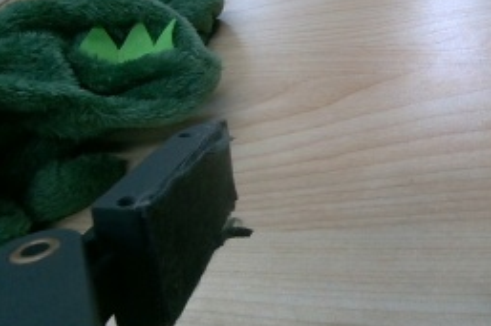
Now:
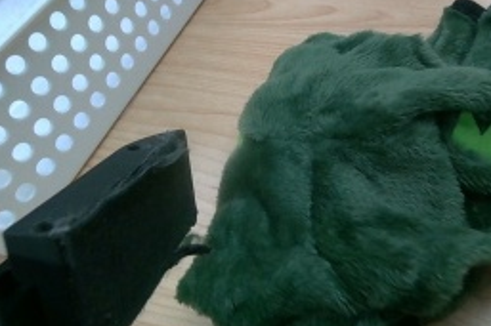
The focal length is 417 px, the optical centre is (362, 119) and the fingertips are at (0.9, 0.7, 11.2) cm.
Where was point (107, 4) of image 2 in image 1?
out of view
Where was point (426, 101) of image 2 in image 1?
[32, 11]
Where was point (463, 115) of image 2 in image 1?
[93, 30]
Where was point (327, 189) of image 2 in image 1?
out of view
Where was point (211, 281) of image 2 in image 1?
out of view
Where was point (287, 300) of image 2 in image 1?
out of view
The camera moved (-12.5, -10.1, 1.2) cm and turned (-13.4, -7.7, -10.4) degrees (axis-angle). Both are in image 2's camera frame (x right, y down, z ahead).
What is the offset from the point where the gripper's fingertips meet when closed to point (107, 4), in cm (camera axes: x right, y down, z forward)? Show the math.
In image 1: out of view, so can't triangulate
Depth by eye ≈ 23.1 cm
Right of the camera = (x - centre x) · depth / focal length = (107 - 362) · 23.1 / 417 = -14.1 cm
Down from the camera = (y - centre y) · depth / focal length = (4 - 119) · 23.1 / 417 = -6.4 cm
From the fingertips = (right, down, depth) - fingertips = (-14.1, -6.4, 23.1) - (0.9, 0.7, 11.2) = (-15.0, -7.1, 11.9) cm
Between the fingers? no
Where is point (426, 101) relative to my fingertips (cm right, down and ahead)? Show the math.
In image 1: (32, 11)
Lens distortion: small
Without the rotation = (32, 11) rotated by (13.4, 7.7, 10.4) degrees = (119, -142)
Disparity in x = 119 - 426 = -307 px
Pixels from centre = 119 - 362 = -243 px
Depth = (focal length · move right - pixels from centre · move ahead) / disparity = (417 · (-12.5) - (-243) · 1.2) / (-307) = (-5212.5 - (-291.6)) / (-307) = -4920.9 / (-307) = 16.0 cm
Right of the camera = (x - centre x) · depth / focal length = (426 - 362) · 16.0 / 417 = 2.5 cm
Down from the camera = (y - centre y) · depth / focal length = (101 - 119) · 16.0 / 417 = -0.7 cm
From the fingertips = (right, down, depth) - fingertips = (2.5, -0.7, 16.0) - (0.9, 0.7, 11.2) = (1.6, -1.4, 4.8) cm
Between the fingers? no
